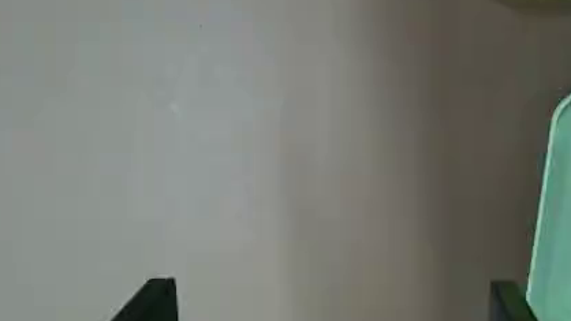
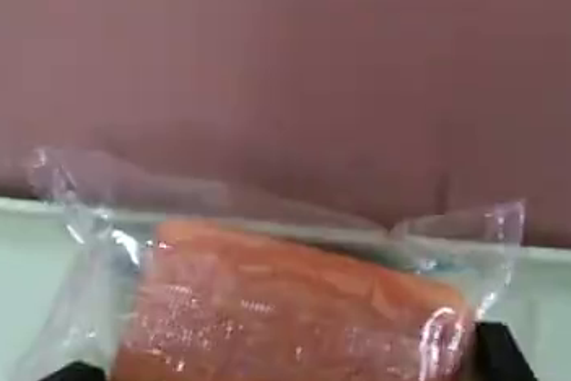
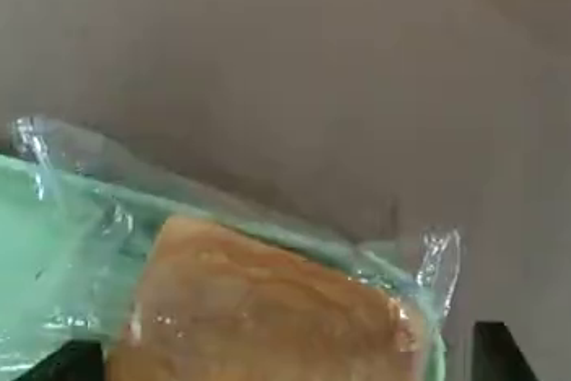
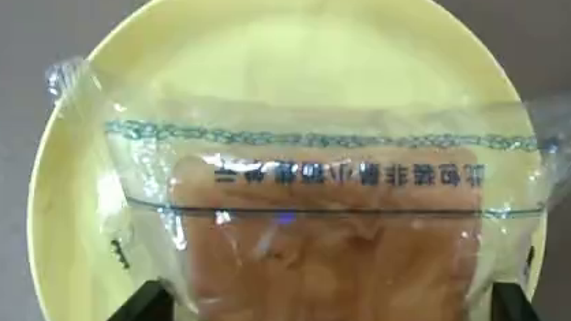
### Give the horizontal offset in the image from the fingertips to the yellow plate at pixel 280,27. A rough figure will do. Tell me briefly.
Best guess: 1 in left.

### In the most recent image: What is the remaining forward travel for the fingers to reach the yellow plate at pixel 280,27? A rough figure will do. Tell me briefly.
2 in from the fingertips.

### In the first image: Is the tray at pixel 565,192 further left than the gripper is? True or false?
false

